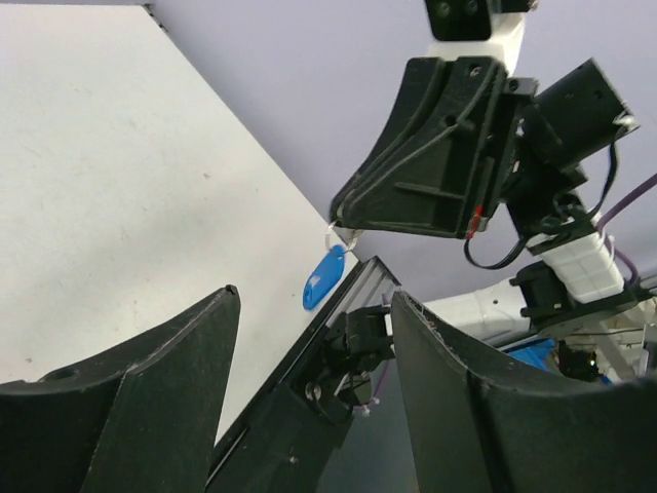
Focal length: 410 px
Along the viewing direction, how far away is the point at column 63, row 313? Around 0.468 m.
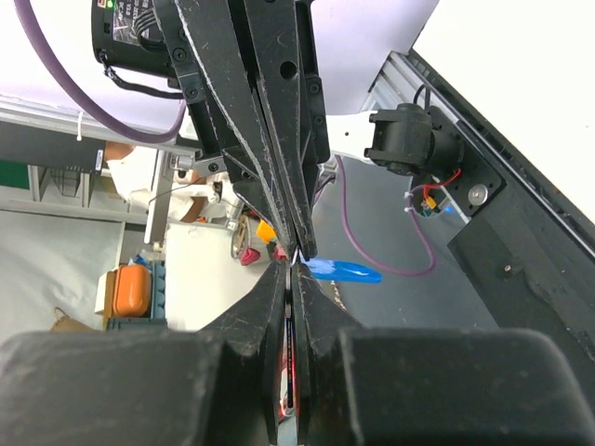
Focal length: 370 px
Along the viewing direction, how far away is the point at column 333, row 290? Around 0.799 m.
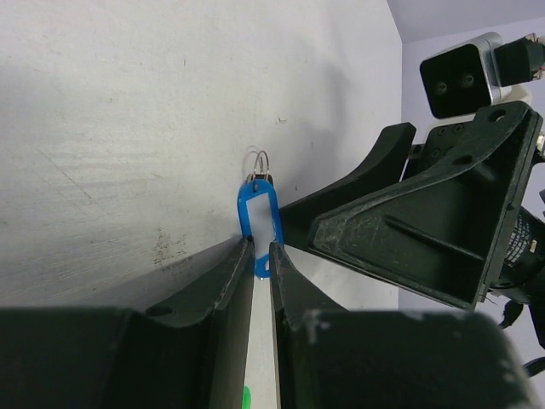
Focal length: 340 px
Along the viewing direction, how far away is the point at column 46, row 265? Around 0.079 m.
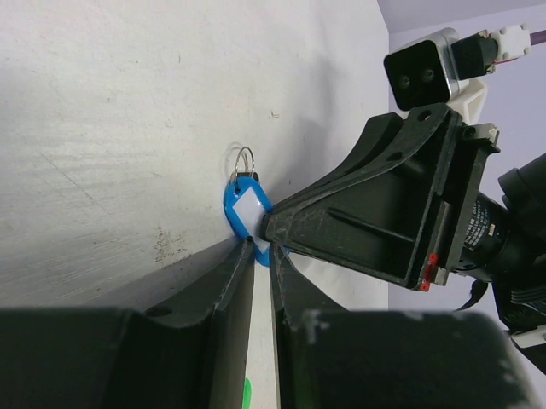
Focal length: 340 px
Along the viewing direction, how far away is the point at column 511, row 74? Around 0.604 m.
